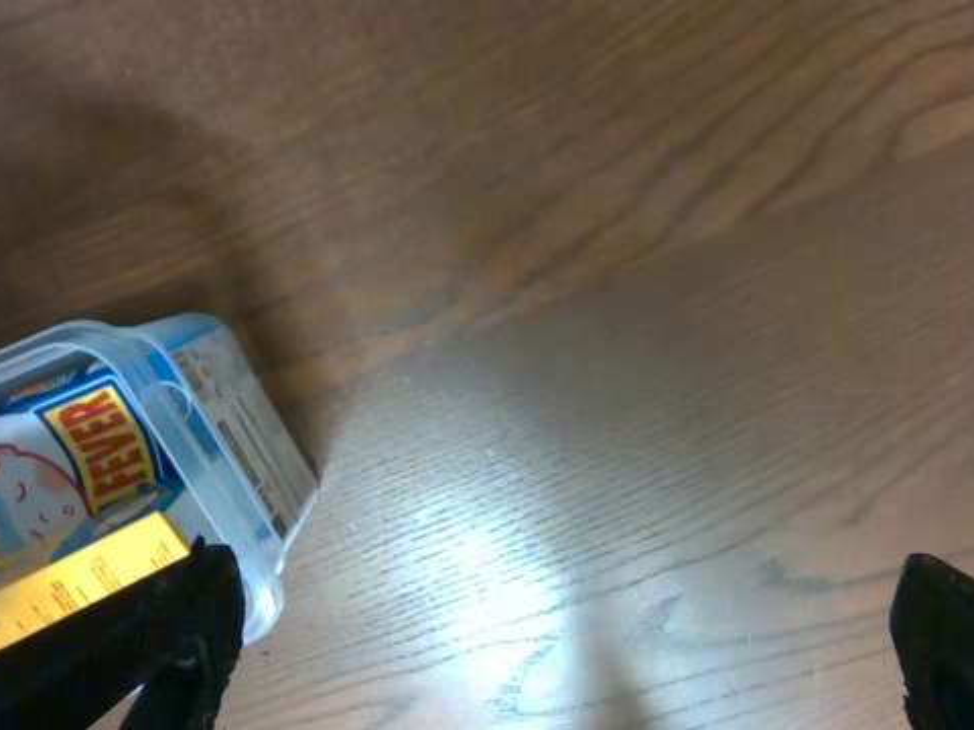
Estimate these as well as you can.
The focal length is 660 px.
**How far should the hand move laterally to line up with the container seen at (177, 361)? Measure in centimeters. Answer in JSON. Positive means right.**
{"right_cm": -15.2}

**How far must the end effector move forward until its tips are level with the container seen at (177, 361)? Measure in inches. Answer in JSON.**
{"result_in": 6.2}

